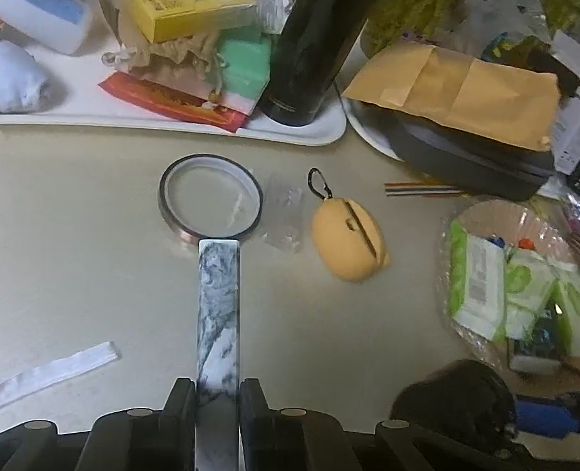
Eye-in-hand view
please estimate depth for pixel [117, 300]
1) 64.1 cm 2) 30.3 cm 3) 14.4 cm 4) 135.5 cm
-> 2
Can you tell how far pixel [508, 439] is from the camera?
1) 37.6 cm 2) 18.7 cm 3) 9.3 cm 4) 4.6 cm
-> 2
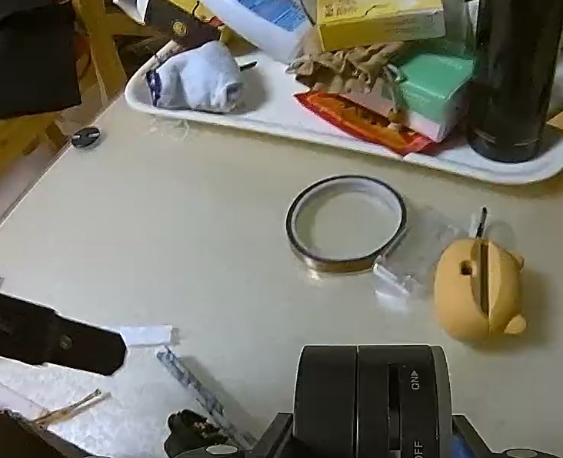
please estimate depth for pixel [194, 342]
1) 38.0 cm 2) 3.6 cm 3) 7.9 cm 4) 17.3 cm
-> 1
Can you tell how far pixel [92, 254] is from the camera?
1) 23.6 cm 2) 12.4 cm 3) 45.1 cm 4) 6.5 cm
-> 3
